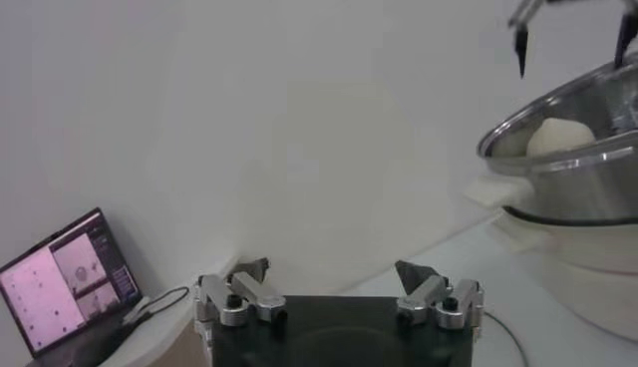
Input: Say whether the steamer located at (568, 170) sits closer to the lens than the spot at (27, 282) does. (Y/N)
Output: Y
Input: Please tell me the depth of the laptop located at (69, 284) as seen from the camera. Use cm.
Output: 75.1 cm or so.
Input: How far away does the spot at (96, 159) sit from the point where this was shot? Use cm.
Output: Approximately 73.3 cm.
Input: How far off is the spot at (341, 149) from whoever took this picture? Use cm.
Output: 69.1 cm, roughly.
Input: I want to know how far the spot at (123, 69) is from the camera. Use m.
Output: I'd say 0.687 m.
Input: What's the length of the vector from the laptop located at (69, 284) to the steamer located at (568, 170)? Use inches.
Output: Best guess: 37.6 in.
